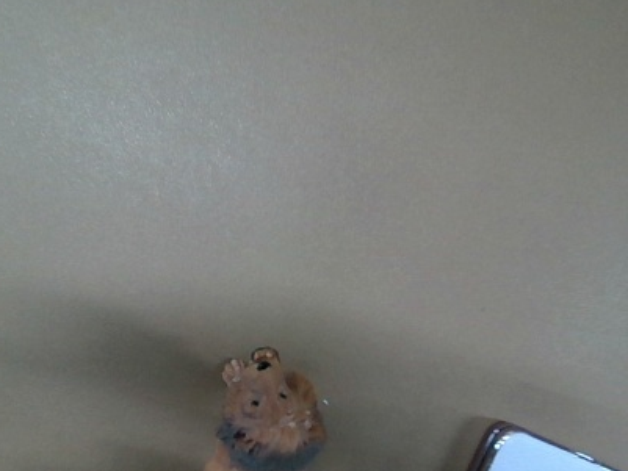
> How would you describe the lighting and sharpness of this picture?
The lighting is rather dim with a soft glare at the upper left, and the image looks a bit soft and grainy.
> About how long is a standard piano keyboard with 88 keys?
A standard 88-key piano keyboard is about 1.2 metres long.
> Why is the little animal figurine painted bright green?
It isn't green; the figurine is mostly orange-brown with a dark patch.
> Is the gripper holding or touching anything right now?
Nothing that can be seen
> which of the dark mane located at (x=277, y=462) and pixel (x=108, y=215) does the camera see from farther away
Pixel (x=108, y=215).
